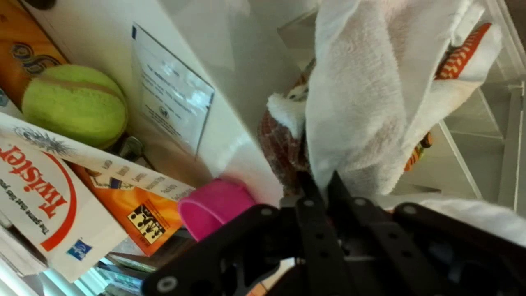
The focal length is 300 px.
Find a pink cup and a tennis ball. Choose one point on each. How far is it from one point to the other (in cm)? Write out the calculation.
Pink cup: at (224, 201), depth ≈ 18.7 cm
Tennis ball: at (74, 104), depth ≈ 19.2 cm
Difference across the image ≈ 11.3 cm
Depth difference = 19.2 − 18.7 = 0.5 cm
Total distance = √(difference across the image² + depth difference²) = √(11.3² + 0.5²) = 11.3 cm
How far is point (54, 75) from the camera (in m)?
0.194
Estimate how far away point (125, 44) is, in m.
0.193
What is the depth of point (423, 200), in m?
0.142
